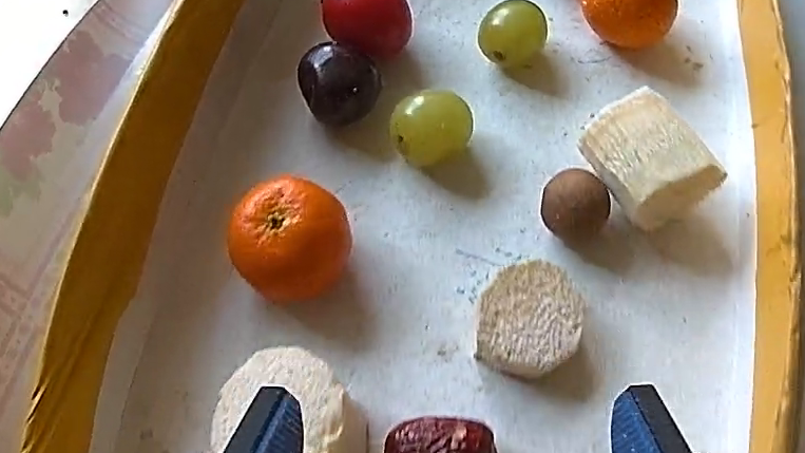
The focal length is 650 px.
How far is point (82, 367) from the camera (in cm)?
15.5
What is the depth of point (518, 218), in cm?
20.6
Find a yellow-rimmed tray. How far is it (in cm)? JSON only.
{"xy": [773, 131], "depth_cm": 18.4}
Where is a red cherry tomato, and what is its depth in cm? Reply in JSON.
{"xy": [367, 15], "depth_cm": 21.3}
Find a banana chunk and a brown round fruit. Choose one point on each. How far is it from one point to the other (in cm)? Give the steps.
Banana chunk: pixel (652, 165), depth ~ 17.8 cm
Brown round fruit: pixel (575, 205), depth ~ 18.6 cm
Difference in the image plane ~ 2.4 cm
Depth difference = 18.6 - 17.8 = 0.8 cm
Total distance = sqrt(difference in the image plane**2 + depth difference**2) = sqrt(2.4**2 + 0.8**2) = 2.5 cm
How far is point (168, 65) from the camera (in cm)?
18.3
